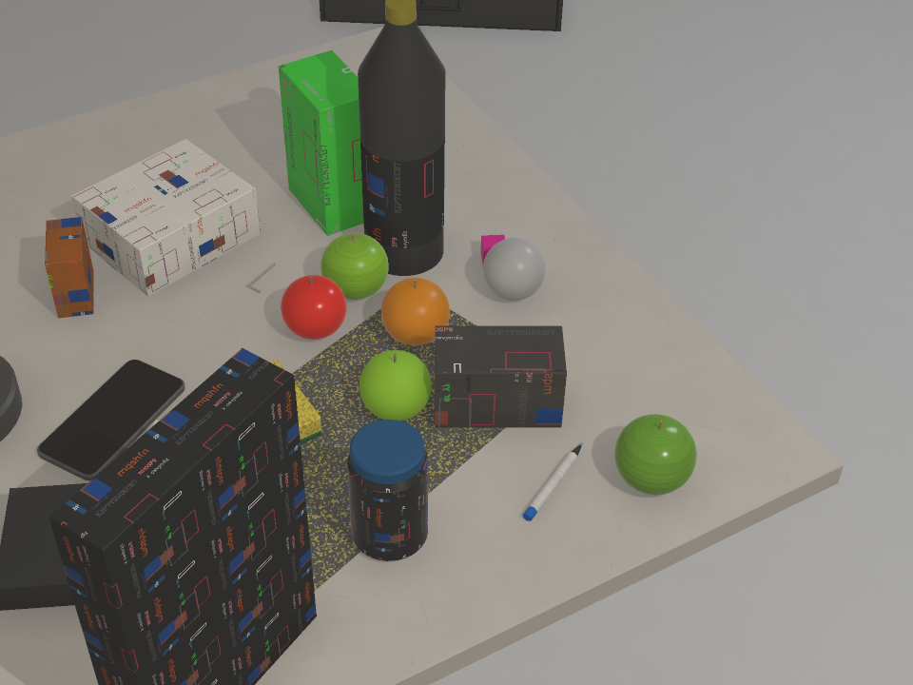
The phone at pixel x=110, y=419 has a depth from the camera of 1.4 meters.
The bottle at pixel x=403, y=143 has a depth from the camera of 1.4 meters.
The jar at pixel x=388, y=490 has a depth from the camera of 1.2 meters.
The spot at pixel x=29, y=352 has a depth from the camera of 1.4 meters.
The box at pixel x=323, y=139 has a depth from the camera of 1.5 meters.
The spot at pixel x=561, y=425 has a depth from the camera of 1.4 meters.
